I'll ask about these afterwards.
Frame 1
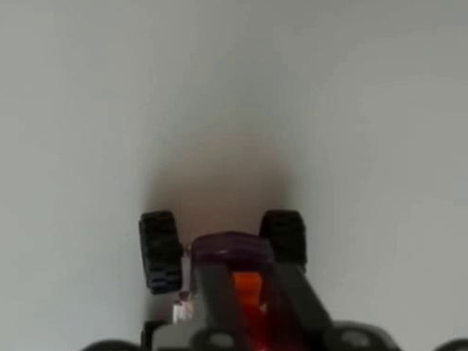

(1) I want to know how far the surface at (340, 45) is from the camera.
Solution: 23.7 cm
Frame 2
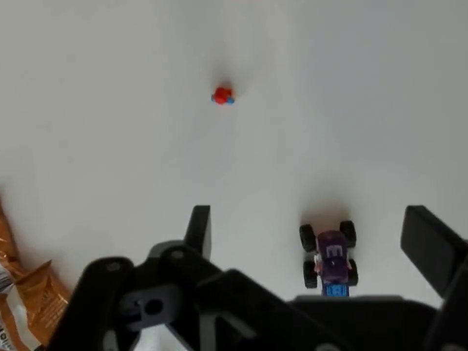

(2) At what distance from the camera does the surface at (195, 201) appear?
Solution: 37.6 cm
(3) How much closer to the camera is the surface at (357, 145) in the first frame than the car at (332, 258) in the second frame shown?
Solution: 9.5 cm
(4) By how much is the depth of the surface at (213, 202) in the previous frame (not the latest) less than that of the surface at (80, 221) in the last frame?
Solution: 15.0 cm
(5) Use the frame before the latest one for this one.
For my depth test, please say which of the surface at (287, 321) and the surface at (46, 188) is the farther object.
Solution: the surface at (46, 188)
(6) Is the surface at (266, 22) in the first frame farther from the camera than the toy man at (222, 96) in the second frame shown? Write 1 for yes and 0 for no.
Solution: 0
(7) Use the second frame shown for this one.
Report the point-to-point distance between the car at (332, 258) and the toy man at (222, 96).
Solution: 18.5 cm
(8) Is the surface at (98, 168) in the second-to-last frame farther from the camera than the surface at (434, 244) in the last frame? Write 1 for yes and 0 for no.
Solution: 1
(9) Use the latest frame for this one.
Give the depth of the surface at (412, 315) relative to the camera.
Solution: 9.0 cm
